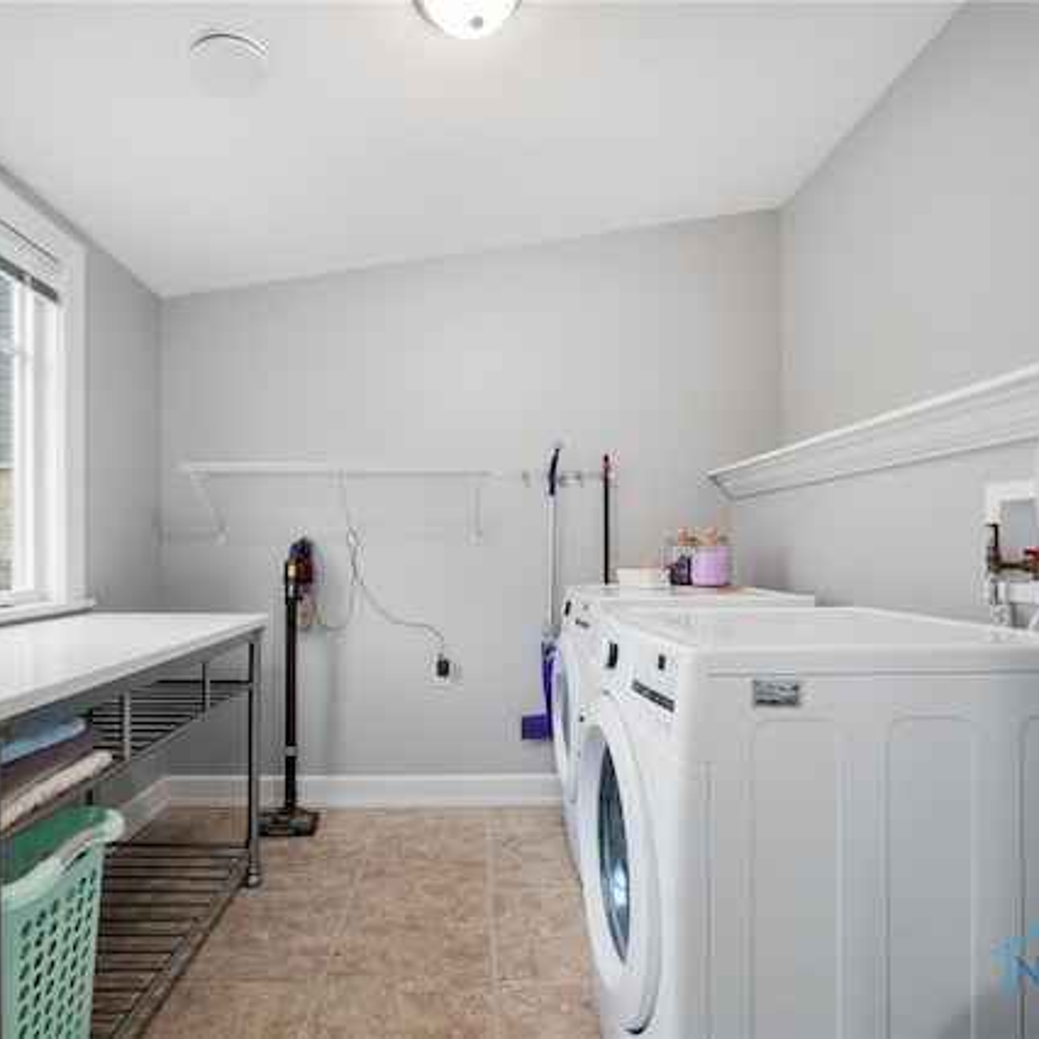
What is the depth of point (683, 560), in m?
2.303
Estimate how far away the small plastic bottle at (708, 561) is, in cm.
222.1
